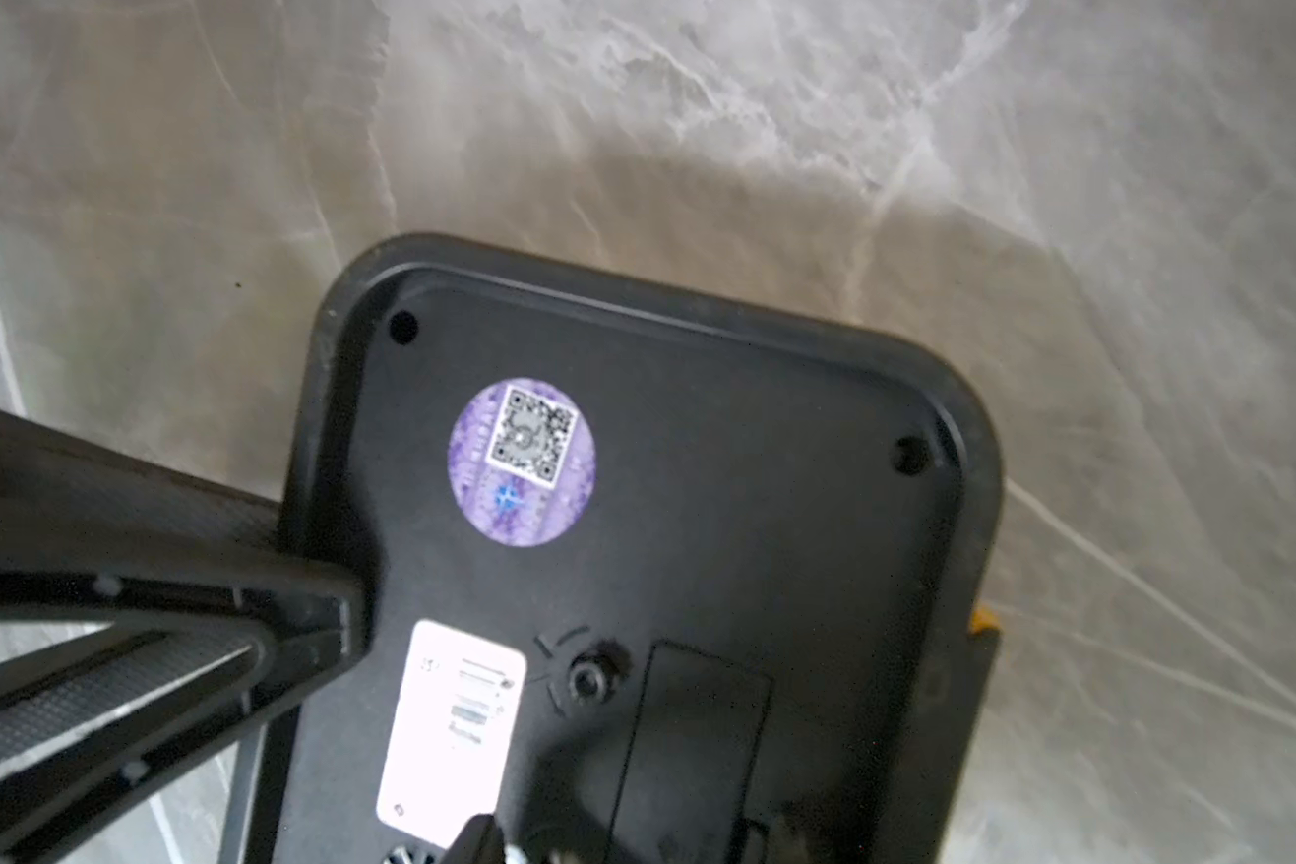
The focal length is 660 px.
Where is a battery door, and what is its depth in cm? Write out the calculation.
Location: (673, 808)
Endpoints: (610, 831), (729, 860)
Apparent size = √((729 − 610)² + (860 − 831)²) = 122 px
Physical size ≈ 1.8 cm
Depth = focal length × physical size ÷ apparent size = 660 × 1.8 ÷ 122 = 9.7 cm
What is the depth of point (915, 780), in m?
0.086
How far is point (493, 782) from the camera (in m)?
0.102
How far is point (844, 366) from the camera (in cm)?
8.8
